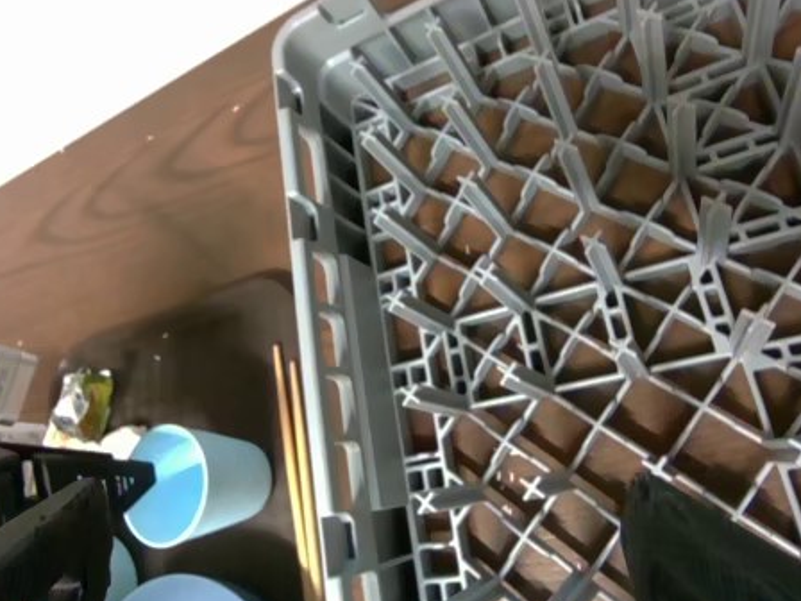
1. How much more forward travel do the fingers need to be level with the cup at (208, 494)?
Roughly 20.9 cm.
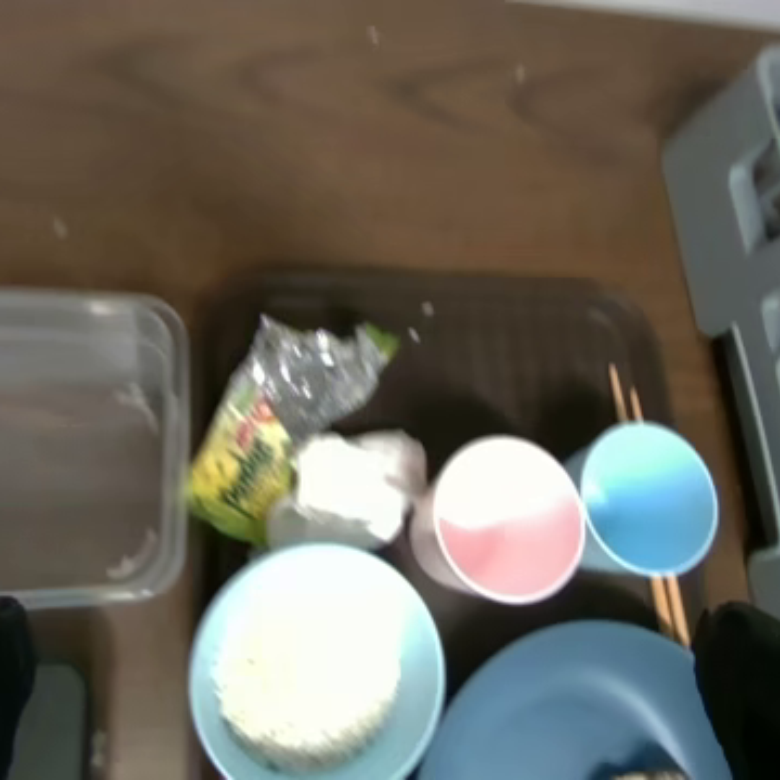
2. How much more forward travel do the fingers need to be level with the cup at (499, 527)?
Roughly 23.4 cm.
